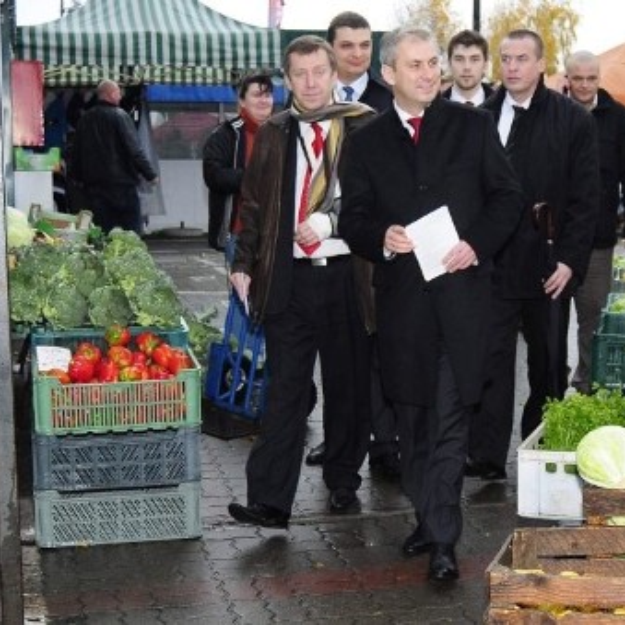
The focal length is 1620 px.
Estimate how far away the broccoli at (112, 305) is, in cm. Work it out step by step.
Endpoints: (87, 313), (132, 313)
Physical span ≈ 22.2 cm
Apparent span = 132 - 87 = 45 px
Depth = focal length * physical span / apparent span = 1620 * 22.2 / 45 = 799.2 cm
